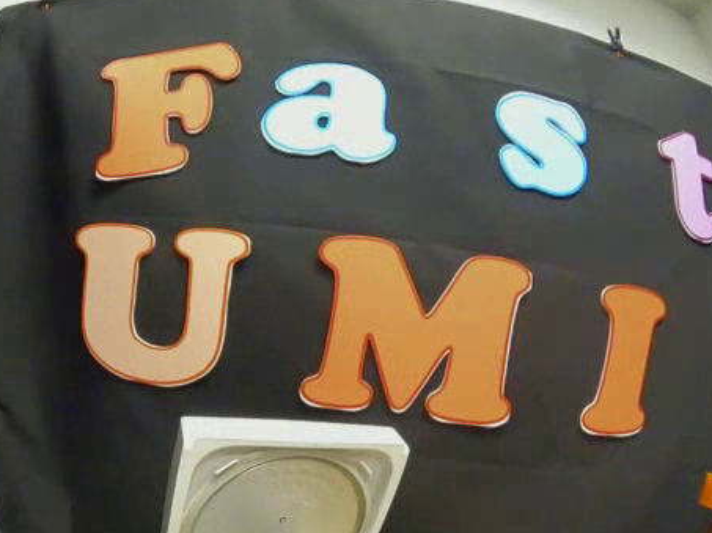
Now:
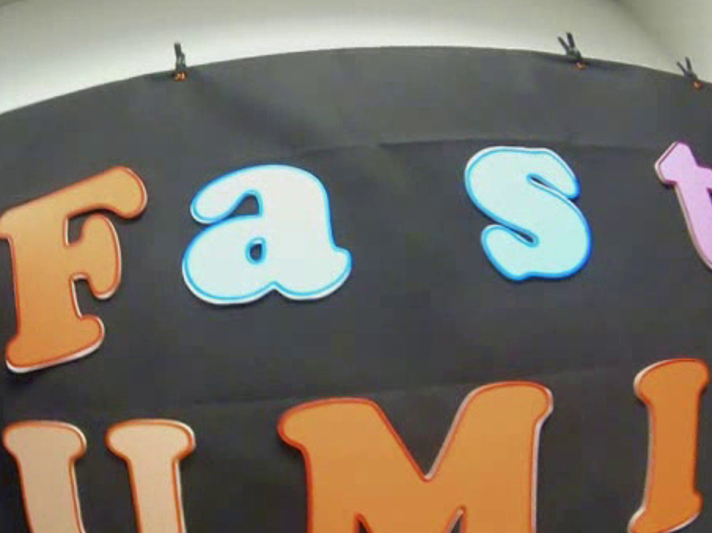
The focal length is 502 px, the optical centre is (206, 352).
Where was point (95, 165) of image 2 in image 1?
[199, 38]
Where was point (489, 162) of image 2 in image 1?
[518, 101]
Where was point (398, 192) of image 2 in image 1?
[443, 104]
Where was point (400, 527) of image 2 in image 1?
[399, 353]
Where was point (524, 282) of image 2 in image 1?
[526, 191]
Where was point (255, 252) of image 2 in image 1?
[322, 121]
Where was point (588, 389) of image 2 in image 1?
[562, 283]
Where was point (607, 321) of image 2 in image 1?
[588, 239]
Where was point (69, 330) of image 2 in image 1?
[158, 153]
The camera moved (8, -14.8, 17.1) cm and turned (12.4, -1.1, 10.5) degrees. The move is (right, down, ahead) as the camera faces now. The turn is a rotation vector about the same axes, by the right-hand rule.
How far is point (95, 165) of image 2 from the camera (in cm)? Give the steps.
In image 1: (199, 38)
Lens distortion: too large to triangulate
Depth ≈ 74.8 cm
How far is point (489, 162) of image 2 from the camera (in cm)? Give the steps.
In image 1: (518, 101)
Lens distortion: too large to triangulate
Depth ≈ 60.5 cm
